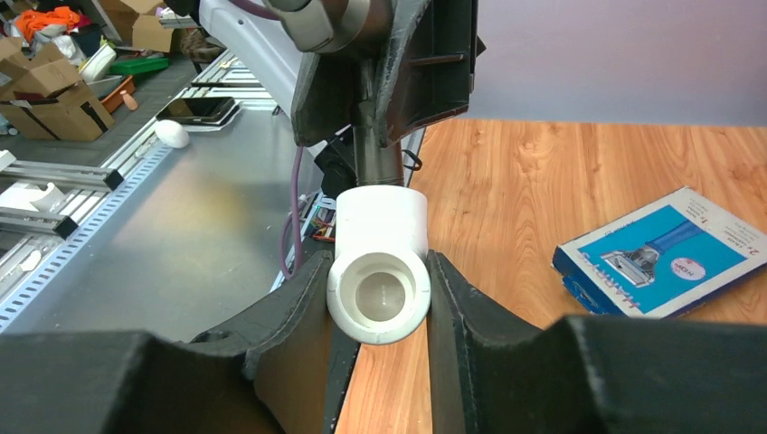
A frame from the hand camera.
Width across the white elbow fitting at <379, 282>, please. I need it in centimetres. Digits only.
3.1
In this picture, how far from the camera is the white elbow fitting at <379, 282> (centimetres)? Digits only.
13.9
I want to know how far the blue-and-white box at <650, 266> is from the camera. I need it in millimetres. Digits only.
398
